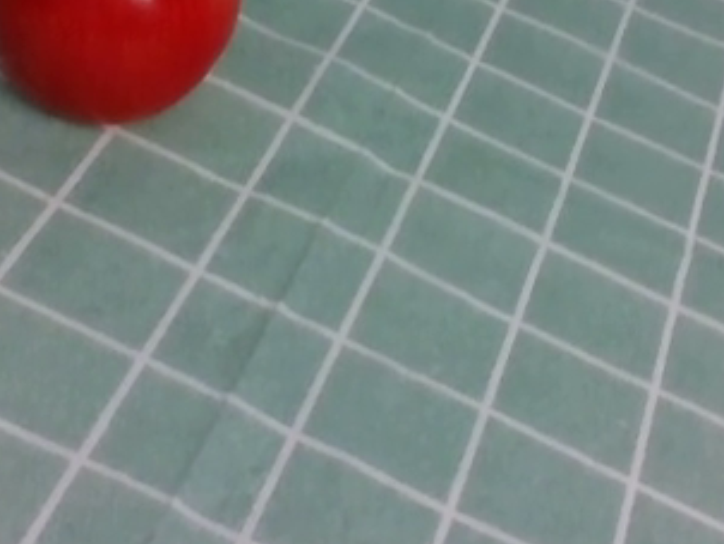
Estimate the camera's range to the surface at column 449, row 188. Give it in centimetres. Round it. 49
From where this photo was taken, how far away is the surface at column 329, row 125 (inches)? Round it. 19
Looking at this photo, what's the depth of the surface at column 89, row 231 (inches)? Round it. 17
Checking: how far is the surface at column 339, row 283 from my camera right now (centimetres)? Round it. 45
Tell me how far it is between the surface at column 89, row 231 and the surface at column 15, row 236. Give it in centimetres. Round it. 2
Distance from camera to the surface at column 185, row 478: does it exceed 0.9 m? no
